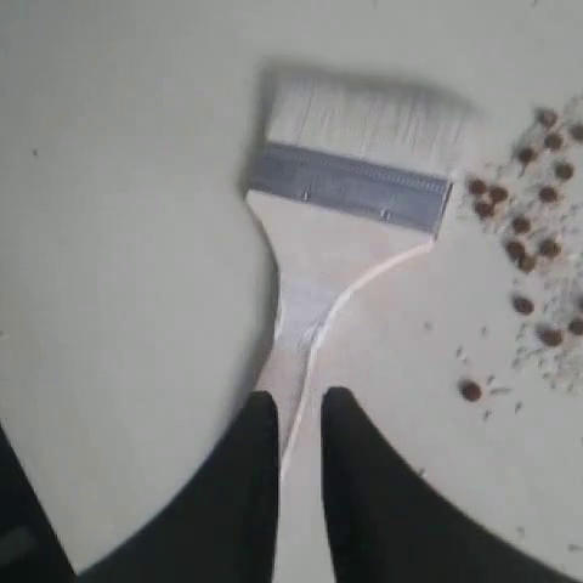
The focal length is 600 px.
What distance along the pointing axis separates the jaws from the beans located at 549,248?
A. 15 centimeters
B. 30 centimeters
A
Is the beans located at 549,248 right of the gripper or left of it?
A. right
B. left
A
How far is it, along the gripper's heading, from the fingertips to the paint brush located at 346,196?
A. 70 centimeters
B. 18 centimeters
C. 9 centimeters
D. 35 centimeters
B
